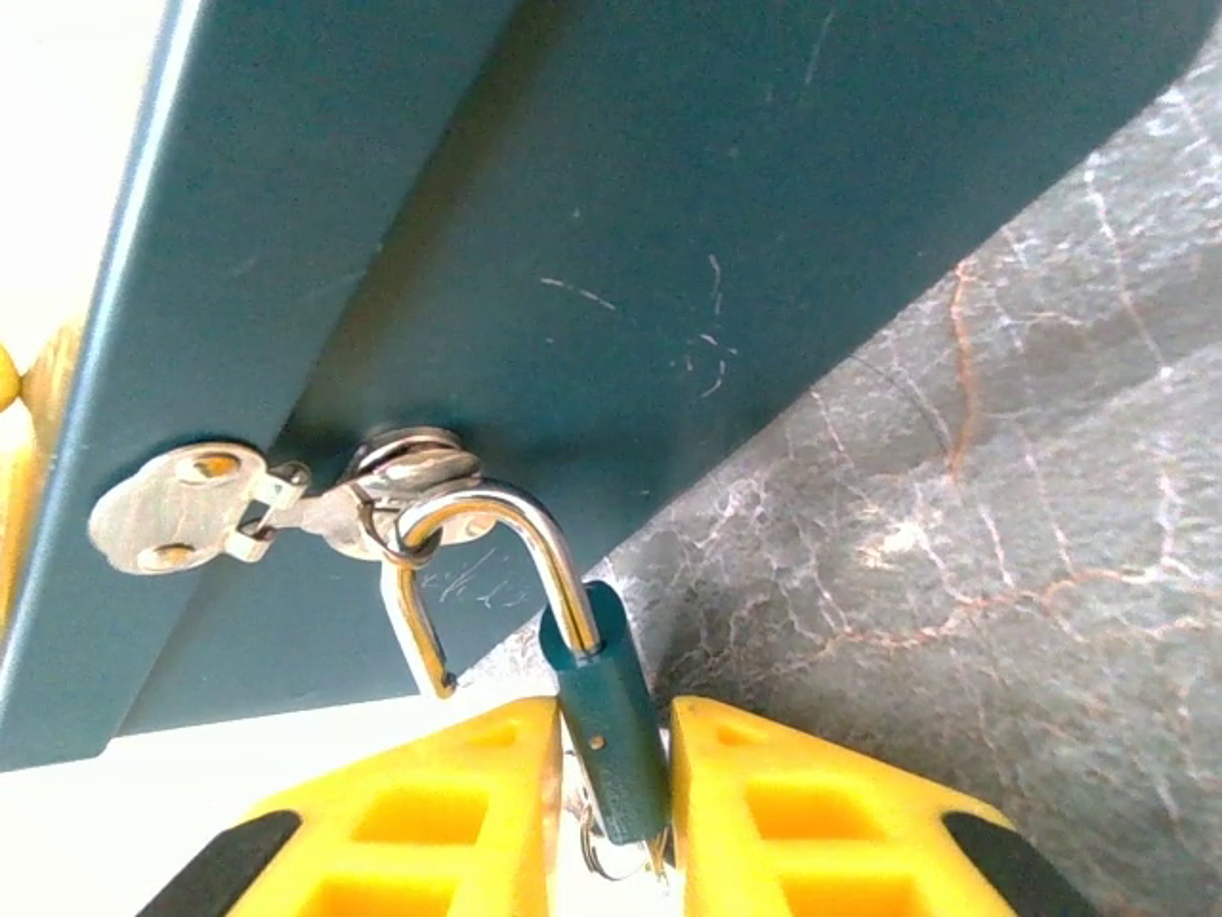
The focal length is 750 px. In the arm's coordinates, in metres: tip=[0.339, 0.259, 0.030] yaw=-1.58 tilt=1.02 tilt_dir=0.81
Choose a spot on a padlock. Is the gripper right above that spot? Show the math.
Padlock: pixel (608, 717)
Spot straight below the gripper: (621, 733)
Gap right in the image ≈ 0.004 m
Gap up in the image ≈ 0.003 m
Image right, in the arm's axes = (cos(yaw), sin(yaw)) = (cos(-1.58), sin(-1.58)) = (-0.009, -1.000)
Image up, in the arm's axes = (-sin(yaw), cos(yaw)) = (1.000, -0.009)
Move = gap right · image right + gap up · image up = 0.004 · (-0.009, -1.000) + 0.003 · (1.000, -0.009) = (0.003, -0.004) m
Goal = tip + move = (0.339, 0.259) + (0.003, -0.004) = (0.342, 0.255) m
Distance to move = √(0.003² + (-0.004)²) = 0.005 m
Lined up (within 0.02 m)? 0.005 < 0.02, so yes
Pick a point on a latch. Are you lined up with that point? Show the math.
Latch: pixel (371, 488)
Spot straight below the gripper: (621, 733)
Gap right in the image ≈ 0.004 m
Gap up in the image ≈ 0.028 m
Image right, in the arm's axes = (cos(yaw), sin(yaw)) = (cos(-1.58), sin(-1.58)) = (-0.009, -1.000)
Image up, in the arm's axes = (-sin(yaw), cos(yaw)) = (1.000, -0.009)
Move = gap right · image right + gap up · image up = 0.004 · (-0.009, -1.000) + 0.028 · (1.000, -0.009) = (0.028, -0.004) m
Goal = tip + move = (0.339, 0.259) + (0.028, -0.004) = (0.367, 0.255) m
Distance to move = √(0.028² + (-0.004)²) = 0.028 m
Lined up (within 0.02 m)? 0.028 ≥ 0.02, so no
